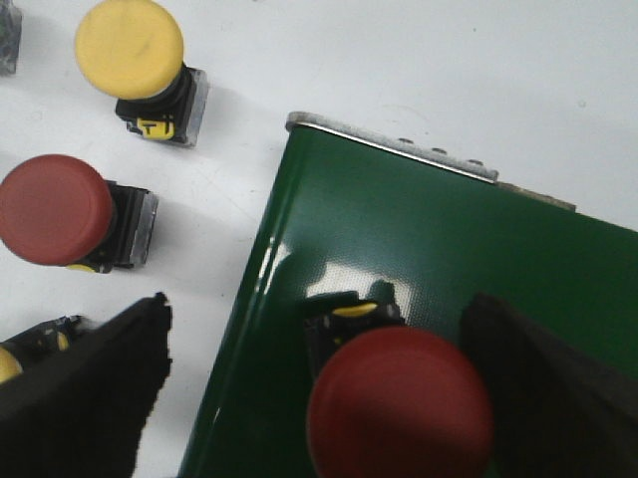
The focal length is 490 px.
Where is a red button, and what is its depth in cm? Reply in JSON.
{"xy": [399, 412], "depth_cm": 9.1}
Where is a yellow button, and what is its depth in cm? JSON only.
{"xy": [141, 60], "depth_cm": 17.6}
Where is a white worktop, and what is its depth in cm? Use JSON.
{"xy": [419, 60], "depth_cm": 26.2}
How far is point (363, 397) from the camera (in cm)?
9.1
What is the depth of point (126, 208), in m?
0.203
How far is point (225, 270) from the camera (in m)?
0.242
